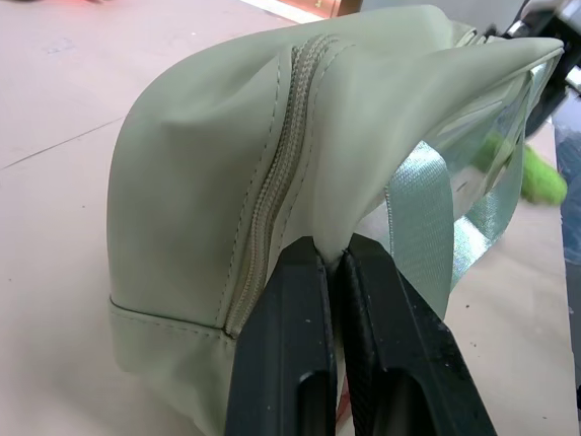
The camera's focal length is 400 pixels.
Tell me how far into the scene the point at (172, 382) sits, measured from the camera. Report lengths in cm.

~13 centimeters

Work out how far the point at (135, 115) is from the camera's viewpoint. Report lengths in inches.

~4 inches

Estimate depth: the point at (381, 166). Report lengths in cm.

~9 centimeters

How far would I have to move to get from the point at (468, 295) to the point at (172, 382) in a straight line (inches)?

~8 inches

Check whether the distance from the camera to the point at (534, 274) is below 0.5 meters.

yes

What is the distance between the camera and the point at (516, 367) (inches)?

~9 inches

